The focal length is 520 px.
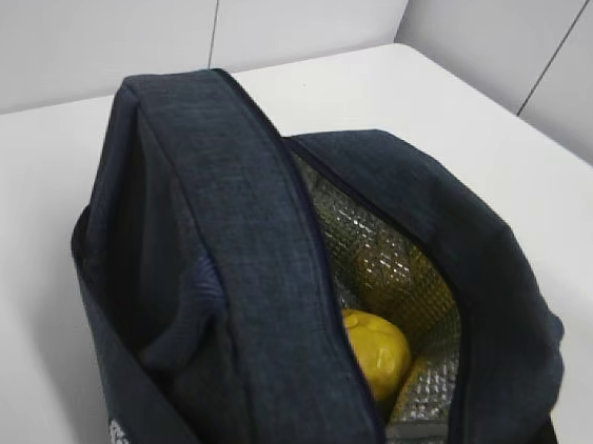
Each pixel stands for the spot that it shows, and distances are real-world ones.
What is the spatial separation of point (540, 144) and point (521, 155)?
0.108ft

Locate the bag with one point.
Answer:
[236, 227]

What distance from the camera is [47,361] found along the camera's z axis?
318 mm

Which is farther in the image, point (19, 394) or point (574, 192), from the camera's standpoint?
point (574, 192)

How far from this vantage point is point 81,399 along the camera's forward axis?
1.012 ft

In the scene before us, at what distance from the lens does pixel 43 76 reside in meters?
0.451

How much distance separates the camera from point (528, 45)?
2.063ft

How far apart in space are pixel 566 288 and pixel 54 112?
46.2 centimetres

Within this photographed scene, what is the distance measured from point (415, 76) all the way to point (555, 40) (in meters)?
0.168

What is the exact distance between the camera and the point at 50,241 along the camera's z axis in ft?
1.187

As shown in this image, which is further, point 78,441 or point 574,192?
point 574,192

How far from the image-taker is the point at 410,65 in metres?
0.625

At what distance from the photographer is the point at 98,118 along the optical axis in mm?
445

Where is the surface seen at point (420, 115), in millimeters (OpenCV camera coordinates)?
(140, -120, 574)

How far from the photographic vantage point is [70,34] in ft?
1.449

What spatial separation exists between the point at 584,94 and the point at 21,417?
631 mm

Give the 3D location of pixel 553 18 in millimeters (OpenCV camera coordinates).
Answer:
(301, -238, 592)

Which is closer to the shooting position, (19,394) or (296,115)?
(19,394)
